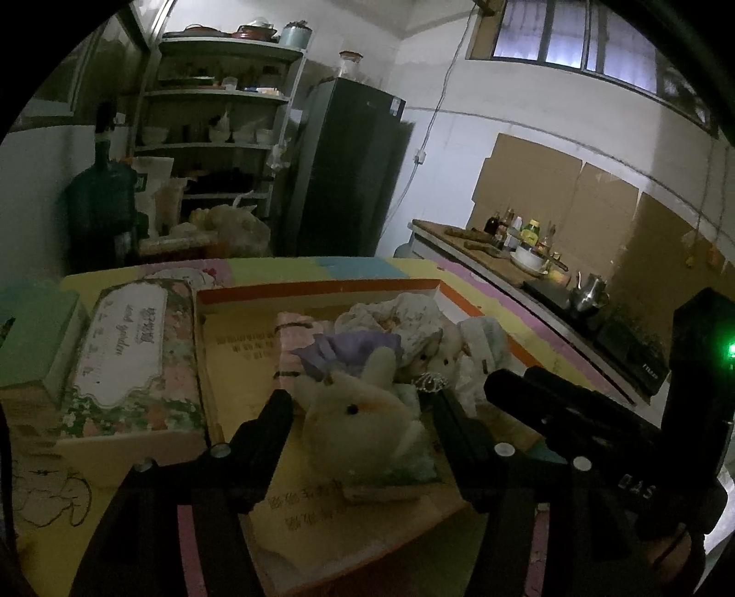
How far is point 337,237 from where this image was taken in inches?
79.43

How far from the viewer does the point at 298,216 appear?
179.6 centimetres

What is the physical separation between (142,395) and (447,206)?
1.901 meters

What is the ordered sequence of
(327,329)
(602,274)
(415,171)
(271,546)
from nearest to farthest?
(271,546)
(327,329)
(602,274)
(415,171)

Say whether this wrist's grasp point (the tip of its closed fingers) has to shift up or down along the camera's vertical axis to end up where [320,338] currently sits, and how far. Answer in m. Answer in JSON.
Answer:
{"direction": "up", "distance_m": 0.023}

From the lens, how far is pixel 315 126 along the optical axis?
1.491m

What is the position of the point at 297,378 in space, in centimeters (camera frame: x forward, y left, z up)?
(17.3, 4.3, -3.7)

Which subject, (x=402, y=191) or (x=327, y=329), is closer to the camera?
(x=327, y=329)

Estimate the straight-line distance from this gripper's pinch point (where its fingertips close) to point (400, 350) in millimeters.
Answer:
47

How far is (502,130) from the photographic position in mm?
1242

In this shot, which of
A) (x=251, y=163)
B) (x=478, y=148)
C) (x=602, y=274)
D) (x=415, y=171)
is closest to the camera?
(x=602, y=274)

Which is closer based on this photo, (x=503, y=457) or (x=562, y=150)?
(x=503, y=457)

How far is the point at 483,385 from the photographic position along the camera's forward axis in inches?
7.27

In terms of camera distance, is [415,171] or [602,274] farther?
[415,171]

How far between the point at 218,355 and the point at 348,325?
4.22 inches

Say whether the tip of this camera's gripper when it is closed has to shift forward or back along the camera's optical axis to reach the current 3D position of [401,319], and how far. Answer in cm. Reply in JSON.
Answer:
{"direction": "forward", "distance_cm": 10.7}

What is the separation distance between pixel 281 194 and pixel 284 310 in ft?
6.449

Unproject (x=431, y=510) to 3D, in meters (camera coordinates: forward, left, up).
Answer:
(0.139, -0.040, -0.116)

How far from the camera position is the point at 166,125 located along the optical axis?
114.9 cm

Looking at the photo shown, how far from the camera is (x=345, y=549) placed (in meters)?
0.111

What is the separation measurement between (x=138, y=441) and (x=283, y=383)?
0.331ft

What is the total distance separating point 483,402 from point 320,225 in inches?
74.33

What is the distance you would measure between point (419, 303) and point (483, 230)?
4.858 ft

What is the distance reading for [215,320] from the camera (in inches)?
8.92

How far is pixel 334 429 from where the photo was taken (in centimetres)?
12.0

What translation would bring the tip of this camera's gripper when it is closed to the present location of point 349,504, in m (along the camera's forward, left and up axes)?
(0.004, 0.008, -0.069)

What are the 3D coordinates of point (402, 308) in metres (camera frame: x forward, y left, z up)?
(0.249, -0.033, 0.011)
